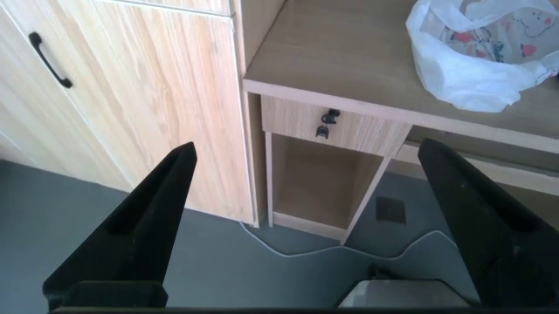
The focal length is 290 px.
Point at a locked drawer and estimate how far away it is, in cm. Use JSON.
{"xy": [363, 133], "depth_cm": 58.3}
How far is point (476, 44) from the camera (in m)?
0.615
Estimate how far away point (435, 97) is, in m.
0.519
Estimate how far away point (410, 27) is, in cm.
52.9
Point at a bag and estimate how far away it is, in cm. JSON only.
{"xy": [486, 40], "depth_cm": 61.4}
